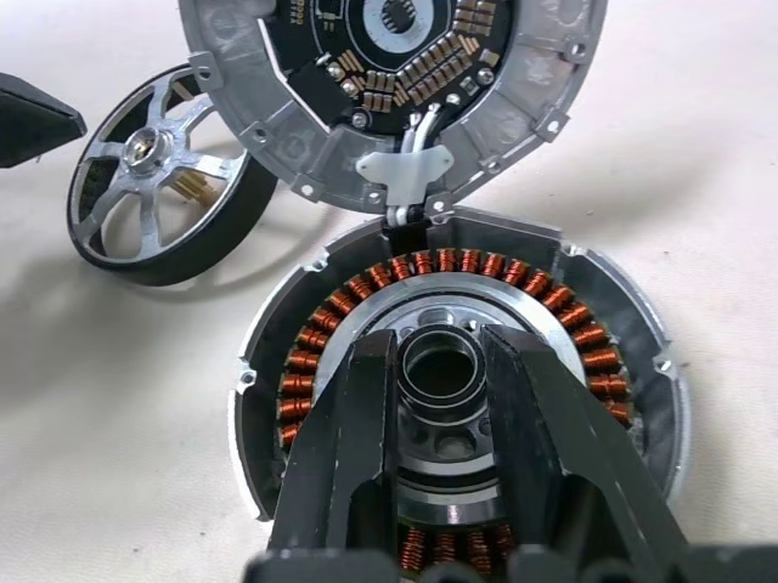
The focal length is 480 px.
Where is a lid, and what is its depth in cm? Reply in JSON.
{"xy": [325, 85], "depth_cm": 10.8}
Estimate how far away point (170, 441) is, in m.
0.13
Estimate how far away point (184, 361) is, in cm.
14.8
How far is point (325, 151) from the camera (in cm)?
11.3
